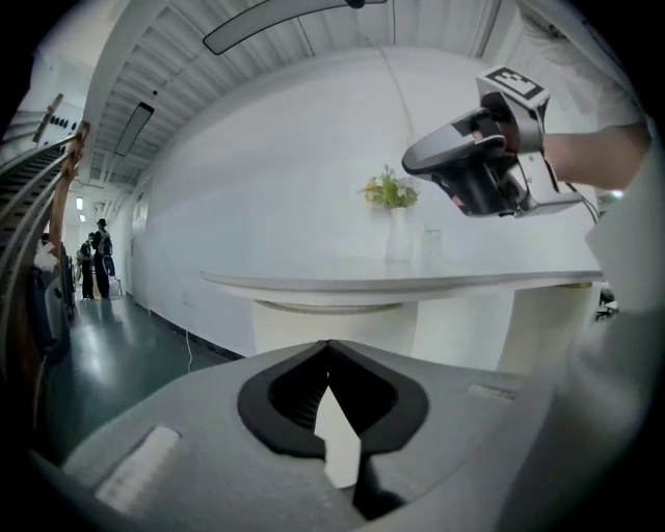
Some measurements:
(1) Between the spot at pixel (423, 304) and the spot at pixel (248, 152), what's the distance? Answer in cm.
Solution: 140.1 cm
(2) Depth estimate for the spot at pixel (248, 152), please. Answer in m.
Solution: 0.878 m
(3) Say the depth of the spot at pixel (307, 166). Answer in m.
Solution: 0.780 m
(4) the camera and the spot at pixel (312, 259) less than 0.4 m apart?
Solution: no
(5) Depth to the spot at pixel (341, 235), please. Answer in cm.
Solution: 74.5 cm
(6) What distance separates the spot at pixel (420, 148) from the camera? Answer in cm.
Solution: 12.6 cm
